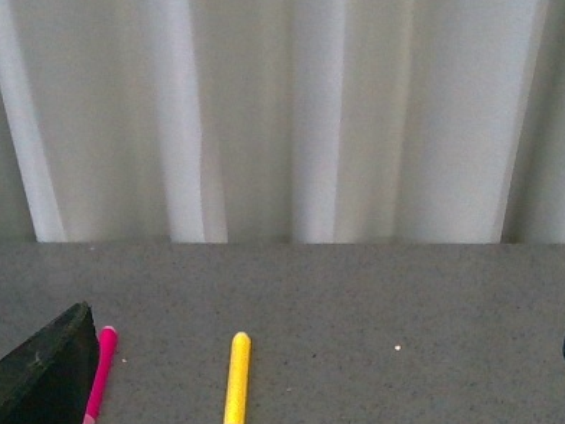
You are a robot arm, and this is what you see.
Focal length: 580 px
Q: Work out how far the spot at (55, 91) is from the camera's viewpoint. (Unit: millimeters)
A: About 565 mm
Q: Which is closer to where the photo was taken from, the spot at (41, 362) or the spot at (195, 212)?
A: The spot at (41, 362)
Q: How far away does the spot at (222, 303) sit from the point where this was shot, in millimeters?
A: About 563 mm
